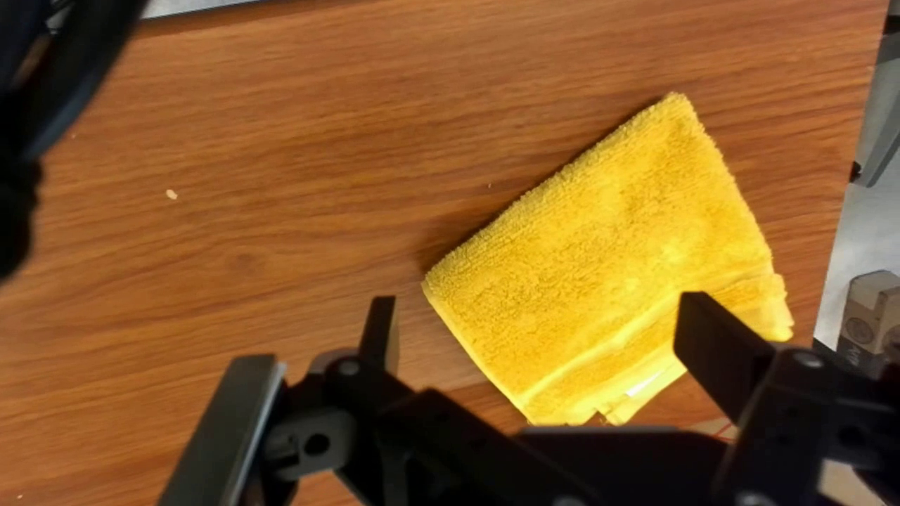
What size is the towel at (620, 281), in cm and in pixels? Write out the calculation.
Real size ≈ 18.8 cm
Opposite edges: (479, 368), (747, 205)
Apparent size = √((747 - 479)² + (368 - 205)²) = 314 px
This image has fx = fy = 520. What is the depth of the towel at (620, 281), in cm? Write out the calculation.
Depth = focal length × real size / apparent size = 520 × 18.8 / 314 = 31.1 cm
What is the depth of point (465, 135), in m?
0.282
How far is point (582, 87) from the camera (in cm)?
28.1
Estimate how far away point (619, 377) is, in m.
0.333
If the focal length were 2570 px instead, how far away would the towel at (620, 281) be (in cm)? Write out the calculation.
Depth = focal length × real size / apparent size = 2570 × 18.8 / 314 = 153.9 cm
